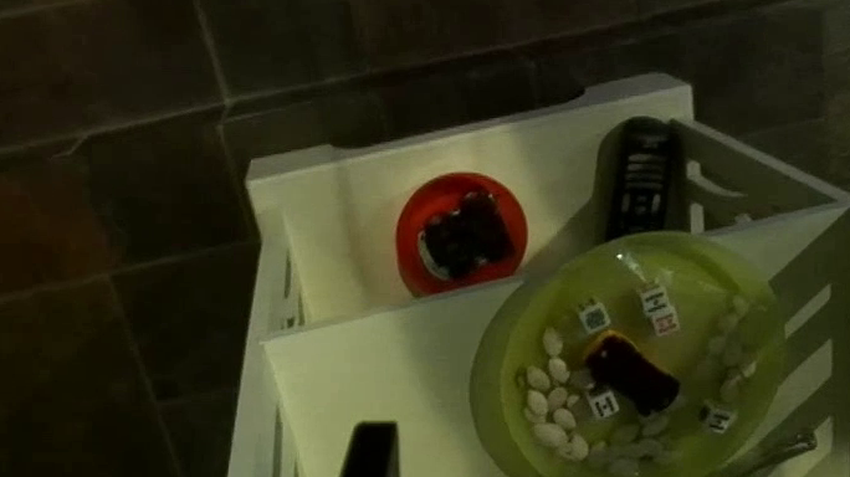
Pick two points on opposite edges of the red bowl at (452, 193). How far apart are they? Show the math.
Physical size ≈ 11.8 cm
Opposite edges: (396, 244), (524, 215)
Size in the image = √((524 - 396)² + (244 - 215)²) = 131 px
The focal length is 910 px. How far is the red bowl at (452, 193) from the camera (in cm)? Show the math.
Depth = focal length × physical size / size in the image = 910 × 11.8 / 131 = 82.0 cm
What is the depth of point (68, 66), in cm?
94.3
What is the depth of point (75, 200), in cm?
91.6
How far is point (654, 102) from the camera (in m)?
0.826
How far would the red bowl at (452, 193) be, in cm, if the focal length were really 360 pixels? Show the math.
Depth = focal length × physical size / size in the image = 360 × 11.8 / 131 = 32.4 cm
